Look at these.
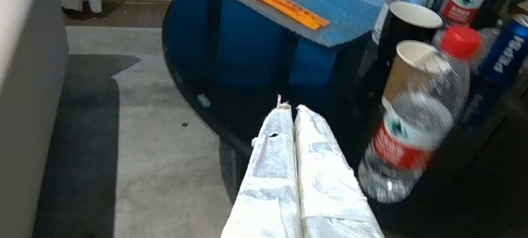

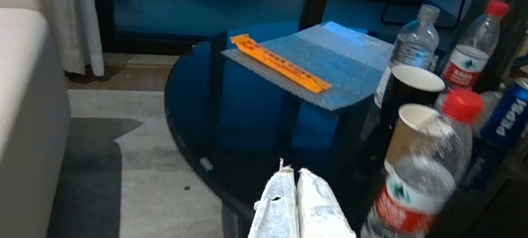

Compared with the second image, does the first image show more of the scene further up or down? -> Down
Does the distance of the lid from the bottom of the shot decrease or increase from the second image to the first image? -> Increase
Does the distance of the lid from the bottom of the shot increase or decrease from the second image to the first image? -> Increase
